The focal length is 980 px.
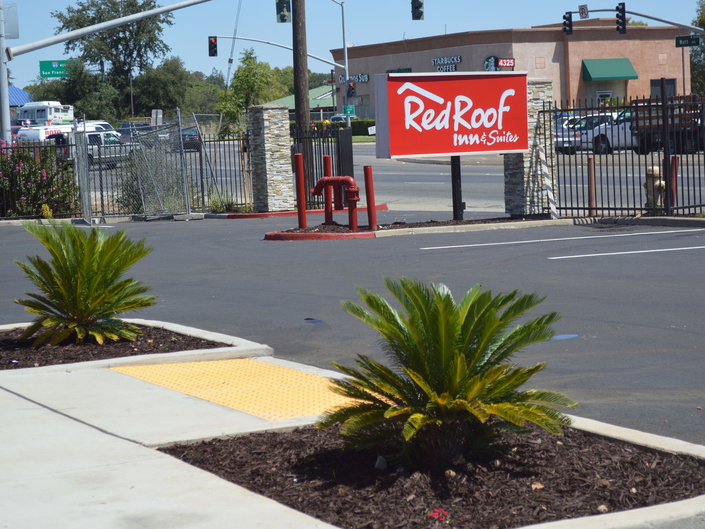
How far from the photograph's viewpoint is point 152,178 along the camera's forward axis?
24.1m

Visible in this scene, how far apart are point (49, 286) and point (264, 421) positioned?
10.3ft

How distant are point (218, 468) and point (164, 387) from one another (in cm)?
198

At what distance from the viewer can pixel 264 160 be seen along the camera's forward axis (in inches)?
926

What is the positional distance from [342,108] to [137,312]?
70.6 meters

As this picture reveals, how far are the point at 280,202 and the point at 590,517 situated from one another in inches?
792

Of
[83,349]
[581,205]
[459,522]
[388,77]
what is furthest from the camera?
[581,205]

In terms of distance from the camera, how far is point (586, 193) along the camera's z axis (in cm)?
2662

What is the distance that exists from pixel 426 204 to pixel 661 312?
54.6 feet

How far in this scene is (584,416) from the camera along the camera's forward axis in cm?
594

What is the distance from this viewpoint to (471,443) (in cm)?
474

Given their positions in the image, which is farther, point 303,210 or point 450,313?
point 303,210

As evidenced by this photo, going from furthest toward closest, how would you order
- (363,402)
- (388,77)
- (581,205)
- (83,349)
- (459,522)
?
1. (581,205)
2. (388,77)
3. (83,349)
4. (363,402)
5. (459,522)

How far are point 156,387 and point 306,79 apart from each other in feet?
62.7

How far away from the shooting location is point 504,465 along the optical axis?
4.72 metres

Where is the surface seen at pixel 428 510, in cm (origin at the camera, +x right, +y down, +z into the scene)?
(32, 105, 420)

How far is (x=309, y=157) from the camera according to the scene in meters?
24.4

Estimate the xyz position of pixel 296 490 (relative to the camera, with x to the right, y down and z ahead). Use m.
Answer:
(-0.26, 1.04, 4.52)

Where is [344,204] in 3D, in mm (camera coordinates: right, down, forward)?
(-166, -1321, 21390)

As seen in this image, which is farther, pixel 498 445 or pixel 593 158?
pixel 593 158

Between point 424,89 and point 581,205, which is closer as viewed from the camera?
point 424,89

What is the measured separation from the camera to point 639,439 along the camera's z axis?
503cm

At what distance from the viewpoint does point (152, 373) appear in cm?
732
